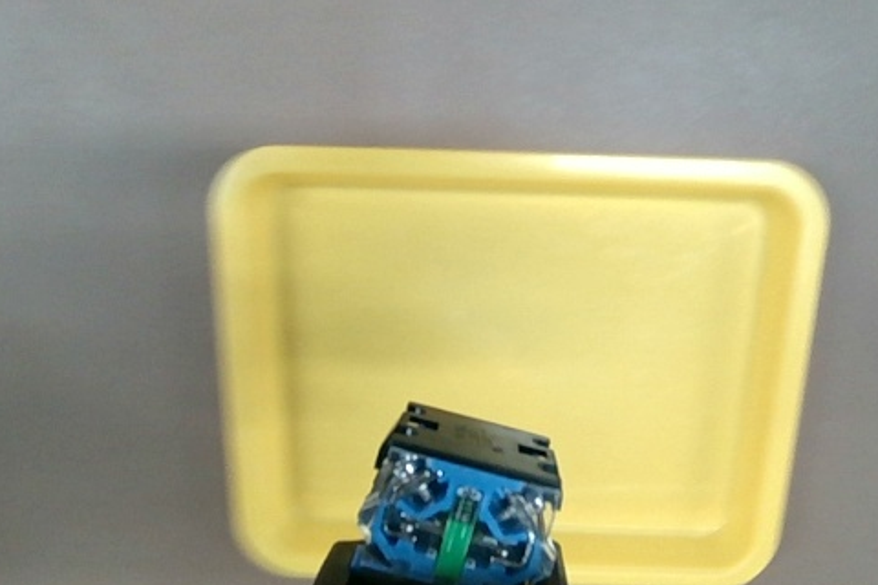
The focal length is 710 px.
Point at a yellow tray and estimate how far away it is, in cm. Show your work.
Position in the image: (617, 308)
Endpoints: (220, 359), (803, 379)
Apparent span = sqrt((803 - 220)**2 + (379 - 359)**2) = 583 px
Physical span ~ 33.4 cm
Distance = focal length * physical span / apparent span = 710 * 33.4 / 583 = 40.7 cm
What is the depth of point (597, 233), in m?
0.408
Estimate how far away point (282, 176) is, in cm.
38.3
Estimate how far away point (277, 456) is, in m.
0.445
